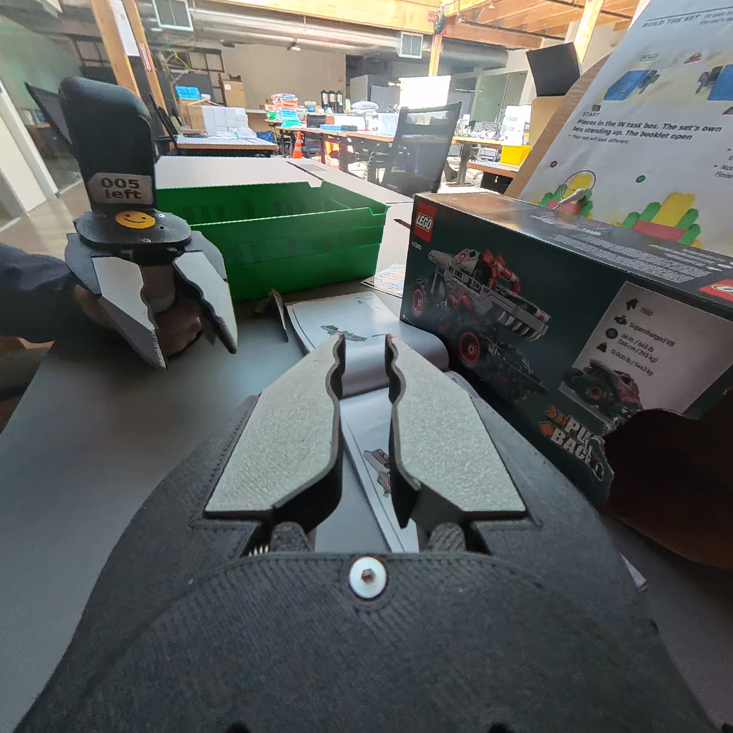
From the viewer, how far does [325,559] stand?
5.2 centimetres

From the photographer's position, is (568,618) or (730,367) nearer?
(568,618)

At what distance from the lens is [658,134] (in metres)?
0.27

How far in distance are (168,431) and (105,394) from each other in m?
0.08

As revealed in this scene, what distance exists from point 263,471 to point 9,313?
401 mm

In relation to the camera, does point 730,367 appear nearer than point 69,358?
Yes

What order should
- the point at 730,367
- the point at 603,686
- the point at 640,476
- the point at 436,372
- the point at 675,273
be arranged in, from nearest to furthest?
1. the point at 603,686
2. the point at 436,372
3. the point at 730,367
4. the point at 675,273
5. the point at 640,476

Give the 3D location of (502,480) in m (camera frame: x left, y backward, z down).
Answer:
(-0.031, -0.070, 0.026)

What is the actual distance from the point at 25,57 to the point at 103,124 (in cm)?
682.2

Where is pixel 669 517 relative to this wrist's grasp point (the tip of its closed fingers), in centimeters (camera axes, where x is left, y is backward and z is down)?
(-19.1, -4.1, 10.9)

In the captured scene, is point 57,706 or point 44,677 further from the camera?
point 44,677

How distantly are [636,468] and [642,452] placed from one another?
1.7cm

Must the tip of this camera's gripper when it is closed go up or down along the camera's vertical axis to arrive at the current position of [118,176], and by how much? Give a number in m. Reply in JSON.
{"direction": "up", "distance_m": 0.126}

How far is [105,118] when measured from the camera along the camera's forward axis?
0.635 feet

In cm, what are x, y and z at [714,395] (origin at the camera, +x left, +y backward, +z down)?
(-15.8, -14.0, 1.3)

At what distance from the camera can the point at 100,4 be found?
10.596ft

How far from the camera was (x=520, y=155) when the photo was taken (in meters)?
2.06

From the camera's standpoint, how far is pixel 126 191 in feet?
0.79

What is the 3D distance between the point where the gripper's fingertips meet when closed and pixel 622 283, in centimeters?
13.9

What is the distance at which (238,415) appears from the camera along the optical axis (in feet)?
0.29

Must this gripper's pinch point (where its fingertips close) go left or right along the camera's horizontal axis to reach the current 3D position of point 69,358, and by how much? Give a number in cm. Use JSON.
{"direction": "left", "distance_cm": 29.4}

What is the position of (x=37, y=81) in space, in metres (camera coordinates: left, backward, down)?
(4.217, -3.943, -3.659)

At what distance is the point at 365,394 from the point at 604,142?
0.34m

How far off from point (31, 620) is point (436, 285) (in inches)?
13.44

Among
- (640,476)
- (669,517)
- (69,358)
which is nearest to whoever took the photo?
(669,517)

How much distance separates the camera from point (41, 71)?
403.1cm

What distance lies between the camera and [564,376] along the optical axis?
202mm
